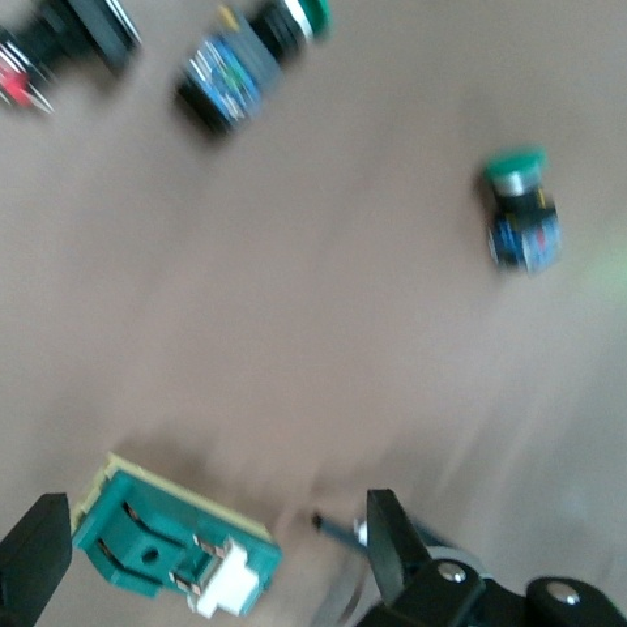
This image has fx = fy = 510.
How far do the arm's fingertips sit from the switch near (175, 549)?
A: 68 mm B: 111 mm
Answer: B
